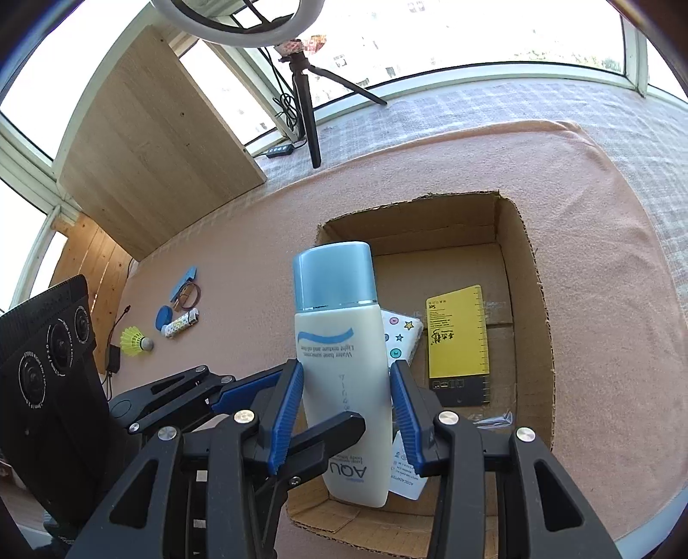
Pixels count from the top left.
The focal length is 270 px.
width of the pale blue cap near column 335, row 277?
3.8 centimeters
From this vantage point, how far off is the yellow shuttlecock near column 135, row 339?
40.5 centimeters
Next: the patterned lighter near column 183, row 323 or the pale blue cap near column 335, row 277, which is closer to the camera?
the pale blue cap
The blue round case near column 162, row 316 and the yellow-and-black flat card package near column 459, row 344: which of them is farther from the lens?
the blue round case
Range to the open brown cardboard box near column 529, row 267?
15.0 centimeters
